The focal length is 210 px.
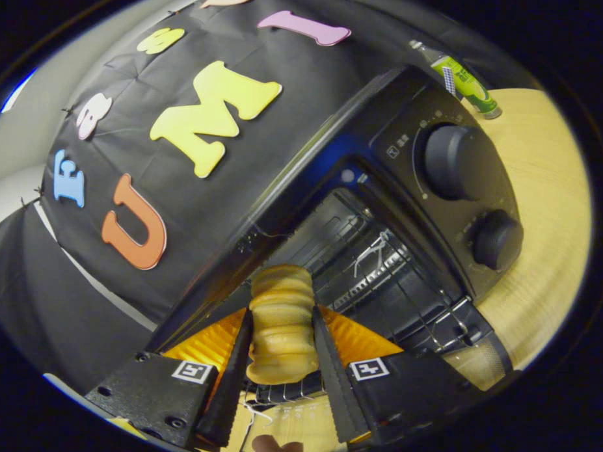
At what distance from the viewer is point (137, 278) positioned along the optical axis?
584 millimetres

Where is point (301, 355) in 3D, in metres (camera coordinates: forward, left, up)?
(0.107, -0.002, -0.089)

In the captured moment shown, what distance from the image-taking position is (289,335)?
0.377 feet

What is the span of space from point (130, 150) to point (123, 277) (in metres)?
0.543

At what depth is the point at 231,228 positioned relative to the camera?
0.511 m

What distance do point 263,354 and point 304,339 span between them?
0.028 meters

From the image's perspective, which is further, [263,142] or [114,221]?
[114,221]

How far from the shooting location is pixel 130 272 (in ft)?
1.907

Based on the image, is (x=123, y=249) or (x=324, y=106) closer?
(x=324, y=106)

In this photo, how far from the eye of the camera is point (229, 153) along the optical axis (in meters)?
0.474

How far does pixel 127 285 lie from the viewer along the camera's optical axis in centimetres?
58.9

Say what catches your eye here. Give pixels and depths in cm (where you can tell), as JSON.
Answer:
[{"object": "green bottle", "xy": [462, 80]}, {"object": "black cloth wall", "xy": [173, 203], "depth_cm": 51.6}, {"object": "light wooden table", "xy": [544, 203]}, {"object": "black toaster oven", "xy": [381, 125]}]

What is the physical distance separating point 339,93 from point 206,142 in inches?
14.36

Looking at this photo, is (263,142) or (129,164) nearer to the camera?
(263,142)

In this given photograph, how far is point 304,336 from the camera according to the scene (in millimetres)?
117

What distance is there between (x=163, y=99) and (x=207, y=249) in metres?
0.597

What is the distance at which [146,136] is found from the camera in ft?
1.628

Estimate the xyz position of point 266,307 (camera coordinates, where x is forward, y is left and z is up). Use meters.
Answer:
(0.131, 0.023, -0.062)
